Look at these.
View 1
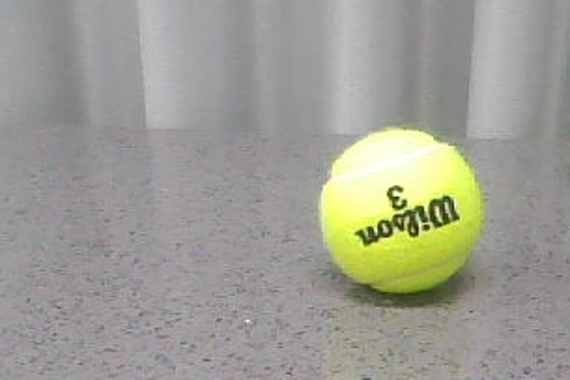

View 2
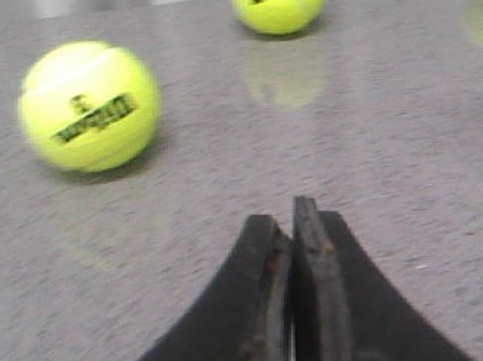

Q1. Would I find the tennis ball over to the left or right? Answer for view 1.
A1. Right

